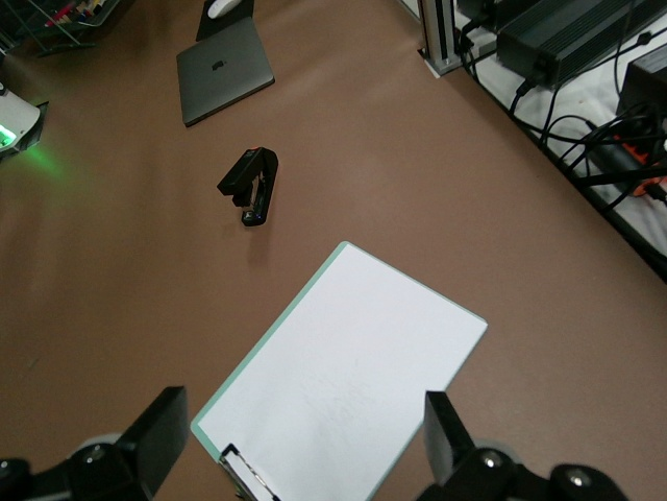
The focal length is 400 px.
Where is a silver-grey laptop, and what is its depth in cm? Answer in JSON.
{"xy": [223, 68], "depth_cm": 90.0}
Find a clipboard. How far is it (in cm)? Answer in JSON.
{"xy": [314, 418], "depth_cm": 44.9}
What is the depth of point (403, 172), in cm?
59.3
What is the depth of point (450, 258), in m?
0.498
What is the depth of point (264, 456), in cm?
44.4
